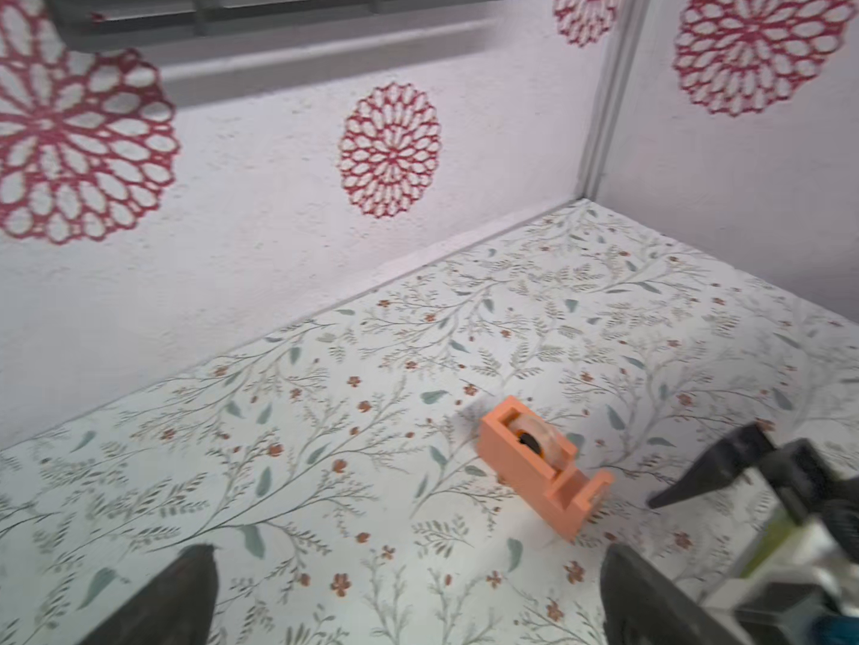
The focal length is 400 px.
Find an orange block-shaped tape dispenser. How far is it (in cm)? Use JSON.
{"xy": [536, 467], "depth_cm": 34.7}
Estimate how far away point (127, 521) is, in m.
0.377
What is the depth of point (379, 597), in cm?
32.9
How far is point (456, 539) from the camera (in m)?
0.360
